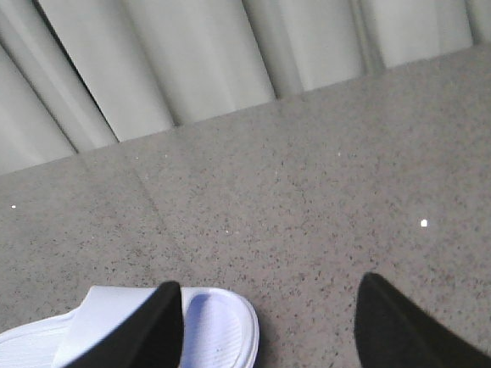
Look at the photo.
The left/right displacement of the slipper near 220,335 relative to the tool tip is 0.03 m left.
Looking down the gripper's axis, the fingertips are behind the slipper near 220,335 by 0.14 m.
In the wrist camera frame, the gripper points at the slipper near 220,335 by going down.
